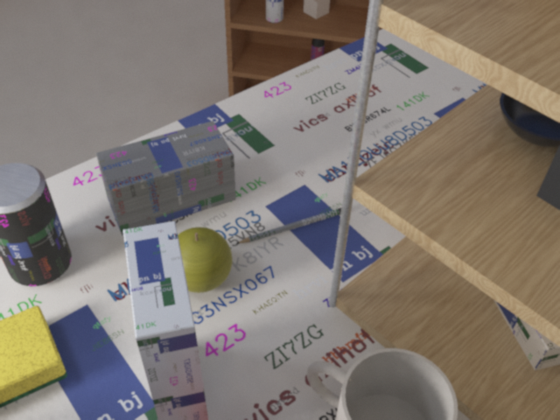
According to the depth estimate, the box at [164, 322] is 16.8 inches from the camera.
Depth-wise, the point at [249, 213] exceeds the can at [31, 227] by 5.5 inches.
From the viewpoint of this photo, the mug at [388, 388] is 22.8 inches away.
